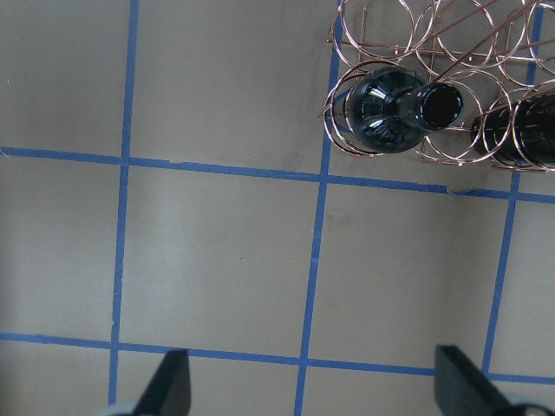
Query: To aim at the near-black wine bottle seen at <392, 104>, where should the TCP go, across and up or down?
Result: Go 0.070 meters right and 0.118 meters up.
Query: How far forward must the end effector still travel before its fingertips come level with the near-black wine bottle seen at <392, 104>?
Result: Around 0.149 meters to go.
